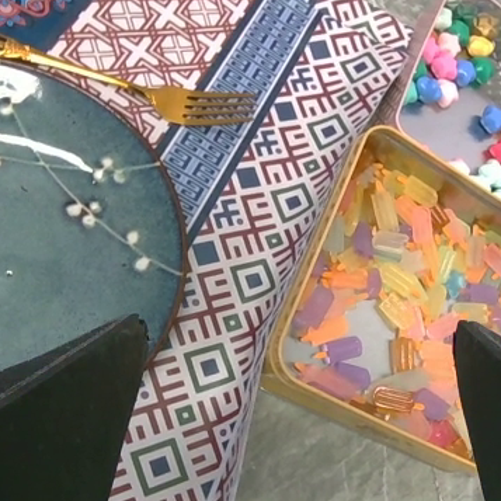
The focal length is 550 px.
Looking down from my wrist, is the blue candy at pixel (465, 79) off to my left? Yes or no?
no
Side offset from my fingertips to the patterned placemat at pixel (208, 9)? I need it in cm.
left: 7.9
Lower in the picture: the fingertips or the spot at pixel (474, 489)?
the spot at pixel (474, 489)
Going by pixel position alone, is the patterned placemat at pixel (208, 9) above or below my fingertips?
above
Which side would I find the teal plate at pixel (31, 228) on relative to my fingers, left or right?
left
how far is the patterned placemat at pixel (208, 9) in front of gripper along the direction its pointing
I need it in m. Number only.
0.307
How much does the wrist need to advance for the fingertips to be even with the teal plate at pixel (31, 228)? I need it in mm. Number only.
125
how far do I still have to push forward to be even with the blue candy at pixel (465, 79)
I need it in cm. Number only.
33.8
